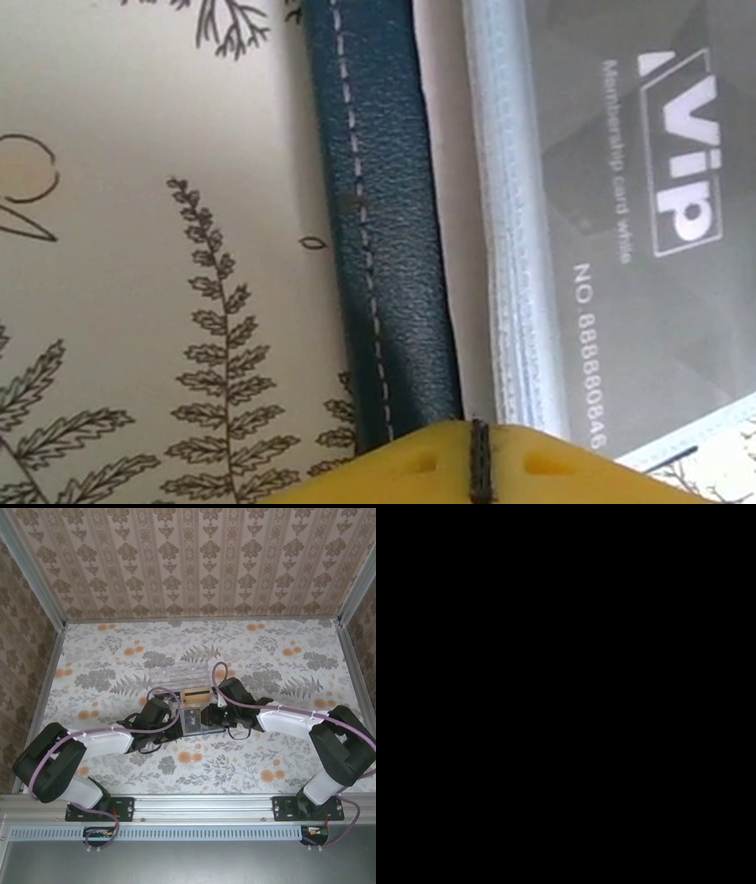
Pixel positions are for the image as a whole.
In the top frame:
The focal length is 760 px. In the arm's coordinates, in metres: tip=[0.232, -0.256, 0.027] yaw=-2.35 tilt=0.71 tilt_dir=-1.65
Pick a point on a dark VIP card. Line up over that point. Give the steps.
Dark VIP card: at (663, 126)
Where the gripper would land: (425, 431)
Error right in the picture ≈ 0.034 m
Error up in the picture ≈ 0.043 m
Picture right, in the arm's axes = (cos(yaw), sin(yaw)) = (cos(-2.35), sin(-2.35)) = (-0.703, -0.711)
Picture up, in the arm's axes = (-sin(yaw), cos(yaw)) = (0.711, -0.703)
Move = error right × picture right + error up × picture up = 0.034 × (-0.703, -0.711) + 0.043 × (0.711, -0.703) = (0.007, -0.054) m
New position = tip + move = (0.232, -0.256) + (0.007, -0.054) = (0.239, -0.310) m
Length of the move = √(0.007² + (-0.054)²) = 0.054 m
Lined up before moving (within 0.02 m)? 0.054 ≥ 0.02, so no
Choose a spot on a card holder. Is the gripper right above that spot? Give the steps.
Card holder: at (348, 108)
Where the gripper would land: (425, 431)
Error right in the picture ≈ -0.013 m
Error up in the picture ≈ 0.045 m
Picture right, in the arm's axes = (cos(yaw), sin(yaw)) = (cos(-2.35), sin(-2.35)) = (-0.703, -0.711)
Picture up, in the arm's axes = (-sin(yaw), cos(yaw)) = (0.711, -0.703)
Move = error right × picture right + error up × picture up = -0.013 × (-0.703, -0.711) + 0.045 × (0.711, -0.703) = (0.041, -0.022) m
New position = tip + move = (0.232, -0.256) + (0.041, -0.022) = (0.273, -0.278) m
Length of the move = √(0.041² + (-0.022)²) = 0.047 m
Lined up (within 0.02 m)? 0.047 ≥ 0.02, so no
